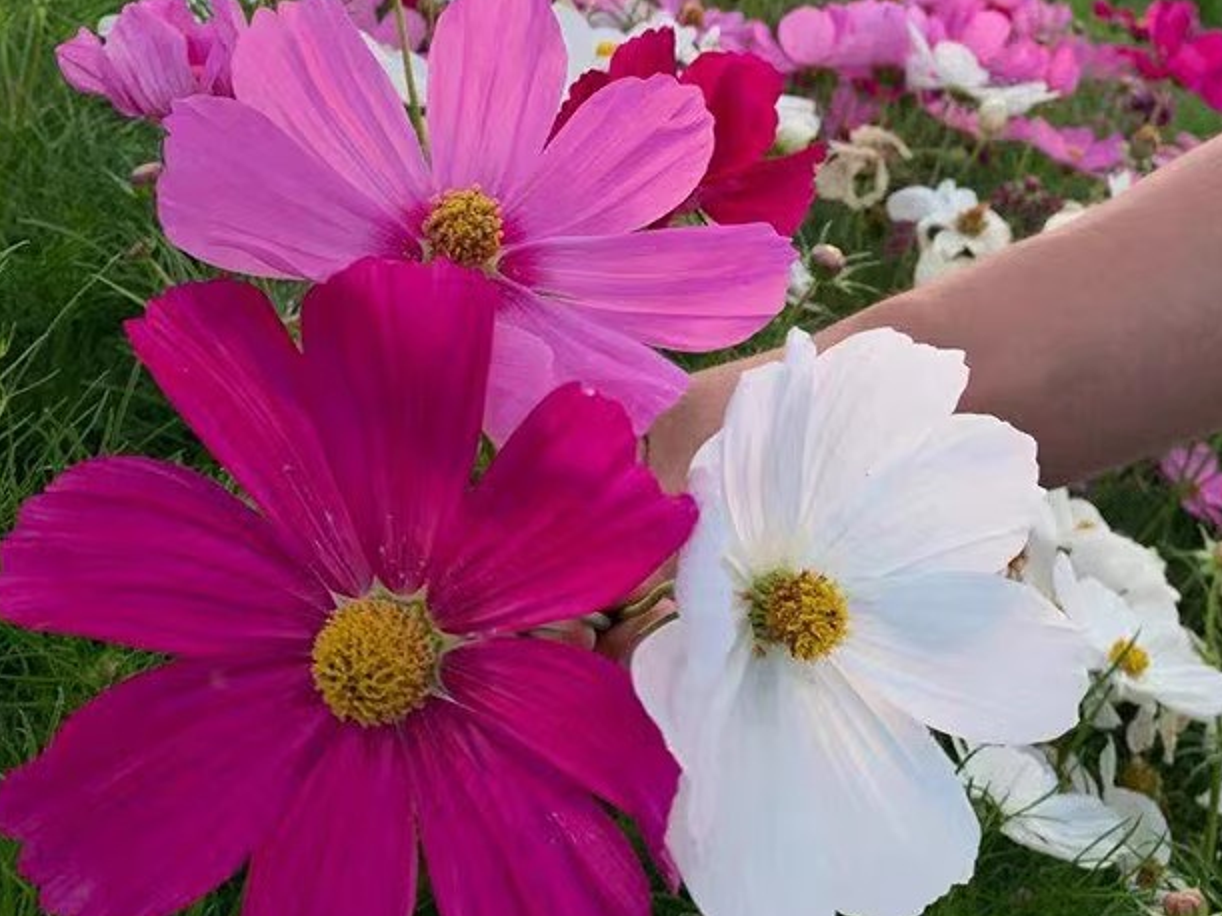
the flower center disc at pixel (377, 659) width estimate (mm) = 15
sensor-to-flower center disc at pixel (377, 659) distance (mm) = 318
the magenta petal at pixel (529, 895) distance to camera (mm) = 311
